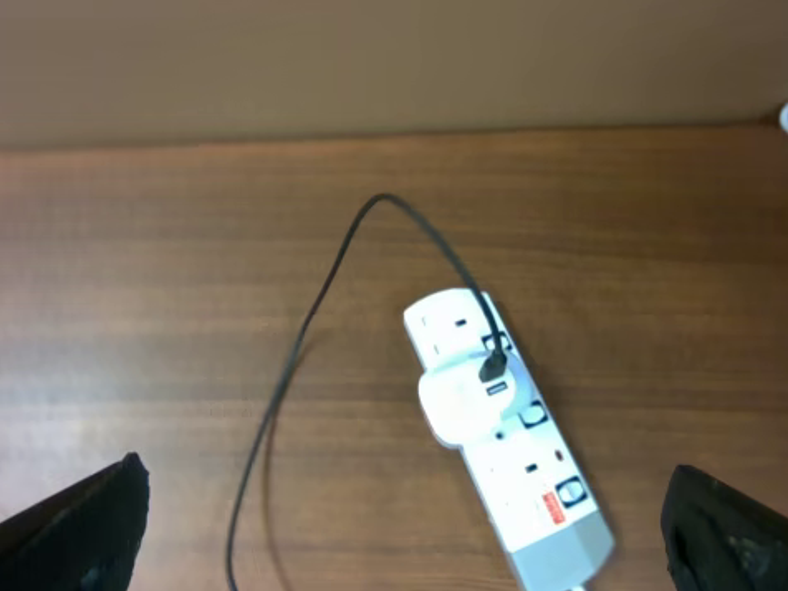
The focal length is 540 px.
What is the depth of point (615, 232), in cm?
44.1
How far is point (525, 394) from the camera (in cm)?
33.6
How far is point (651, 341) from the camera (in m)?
0.404
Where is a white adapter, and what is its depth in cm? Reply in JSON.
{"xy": [489, 418], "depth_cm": 33.0}
